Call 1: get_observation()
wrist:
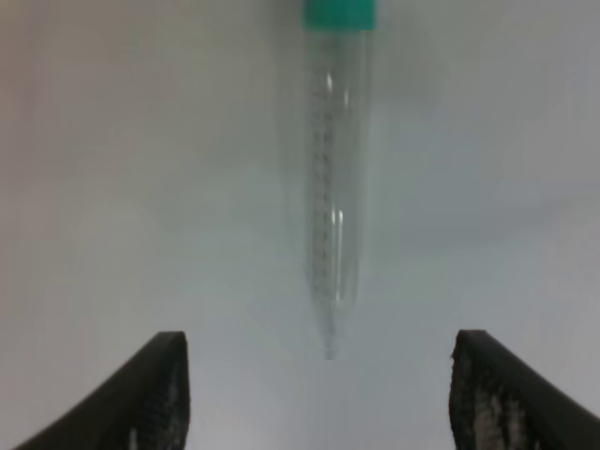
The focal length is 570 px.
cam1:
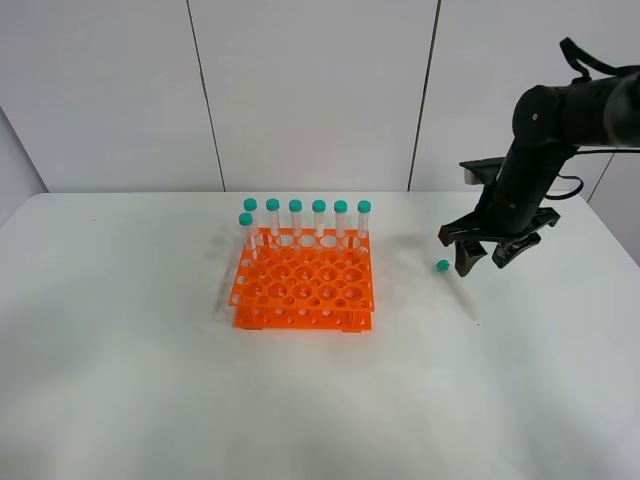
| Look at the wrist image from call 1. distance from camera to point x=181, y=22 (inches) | 7.3 |
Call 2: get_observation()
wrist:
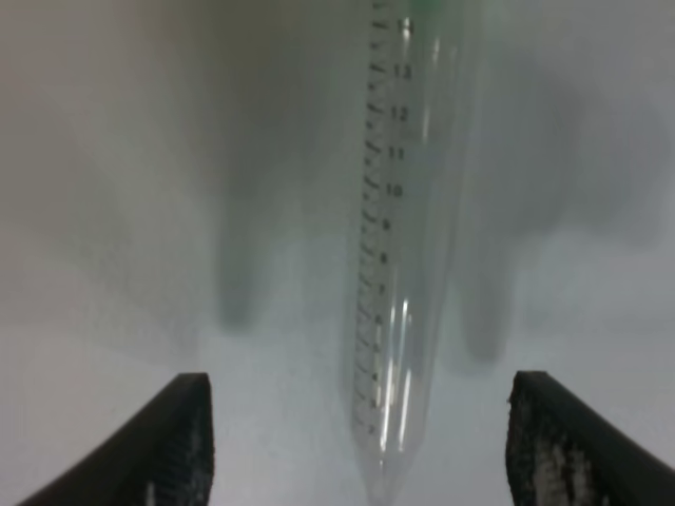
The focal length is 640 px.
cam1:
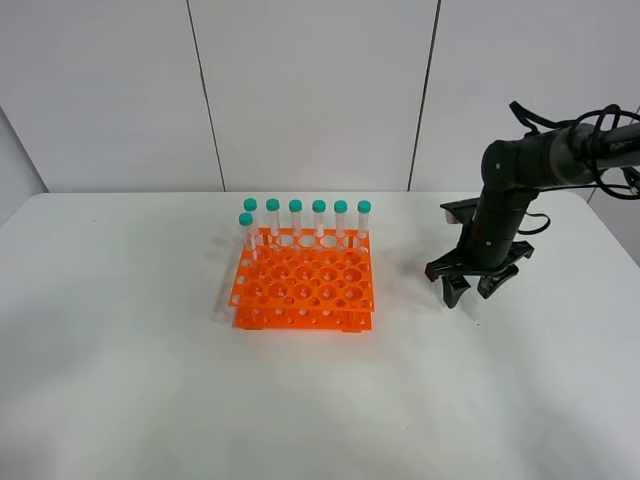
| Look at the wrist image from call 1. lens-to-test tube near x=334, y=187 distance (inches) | 7.9 |
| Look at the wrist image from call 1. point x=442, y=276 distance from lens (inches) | 8.2 |
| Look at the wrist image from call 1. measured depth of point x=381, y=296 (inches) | 8.3 |
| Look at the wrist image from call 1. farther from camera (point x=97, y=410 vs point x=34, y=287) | point x=34, y=287 |
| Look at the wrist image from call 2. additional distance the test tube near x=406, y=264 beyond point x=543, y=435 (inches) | 1.3 |
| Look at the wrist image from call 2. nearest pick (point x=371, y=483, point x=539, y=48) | point x=539, y=48 |
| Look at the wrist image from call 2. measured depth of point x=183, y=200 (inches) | 5.1 |
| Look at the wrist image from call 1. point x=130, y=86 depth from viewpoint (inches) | 7.5 |
